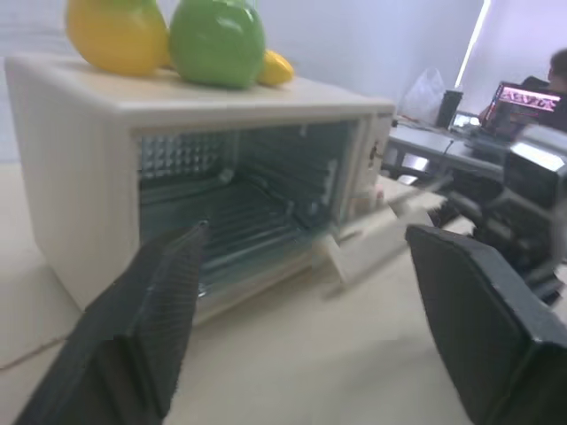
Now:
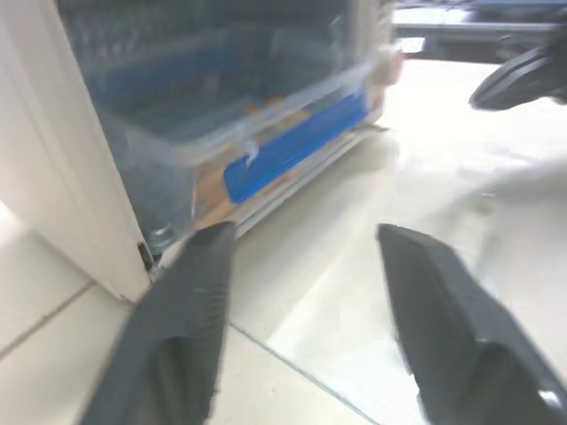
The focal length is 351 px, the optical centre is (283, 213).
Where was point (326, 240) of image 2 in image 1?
[283, 328]
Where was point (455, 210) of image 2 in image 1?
[394, 328]
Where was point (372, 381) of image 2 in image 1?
out of view
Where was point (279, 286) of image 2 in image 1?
[235, 358]
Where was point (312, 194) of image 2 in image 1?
[284, 284]
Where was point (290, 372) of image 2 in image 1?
out of view
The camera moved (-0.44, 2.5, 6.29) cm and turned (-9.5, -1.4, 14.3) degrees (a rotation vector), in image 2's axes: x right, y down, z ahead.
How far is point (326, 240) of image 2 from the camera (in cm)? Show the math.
Match in image 1: (283, 328)
Lens distortion: small
Without the rotation = (283, 328) rotated by (9.5, 1.4, -14.3) degrees = (312, 263)
Disparity in y = 263 - 240 = 23 px
Pixels from centre = 263 - 213 = 50 px
Depth = (focal length · move down - pixels from centre · move ahead) / disparity = (351 · 2.5 - 50 · 6.29) / 23 = (877.5 - 314.5) / 23 = 563 / 23 = 24.5 cm
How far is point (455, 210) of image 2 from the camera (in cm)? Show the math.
Match in image 1: (394, 328)
Lens distortion: small
Without the rotation = (394, 328) rotated by (9.5, 1.4, -14.3) degrees = (417, 237)
Disparity in x = 417 - 455 = -38 px
Pixels from centre = 417 - 283 = 134 px
Depth = (focal length · move right - pixels from centre · move ahead) / disparity = (351 · (-0.44) - 134 · 6.29) / (-38) = (-154.44 - 842.86) / (-38) = -997.3 / (-38) = 26.2 cm
